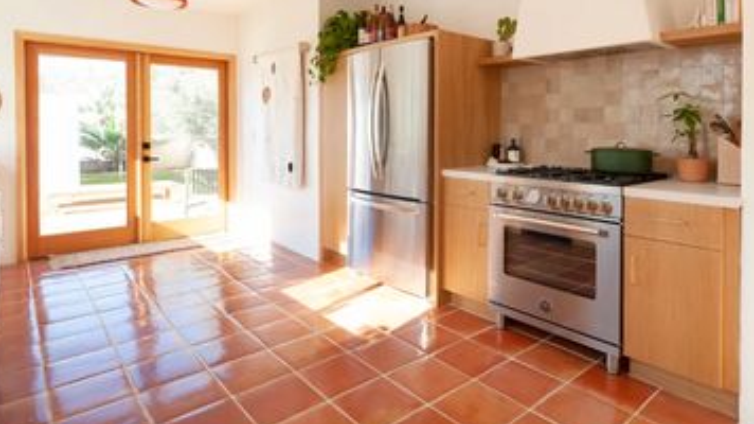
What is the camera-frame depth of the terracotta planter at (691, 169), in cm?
233.3
